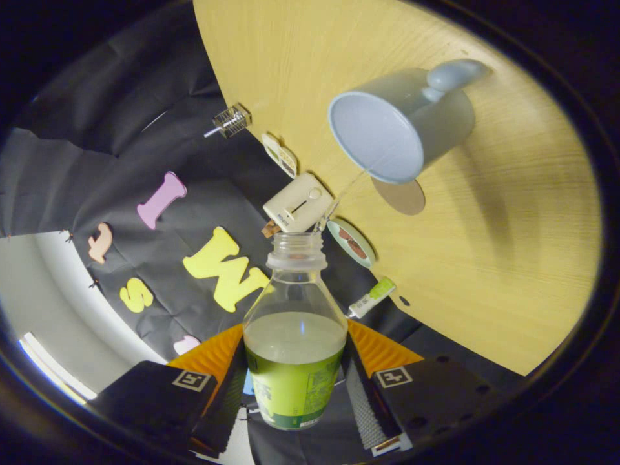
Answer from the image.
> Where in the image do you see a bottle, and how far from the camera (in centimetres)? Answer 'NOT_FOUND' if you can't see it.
<295, 336>, 9.3 cm
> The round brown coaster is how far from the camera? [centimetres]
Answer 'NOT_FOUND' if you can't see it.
29.3 cm
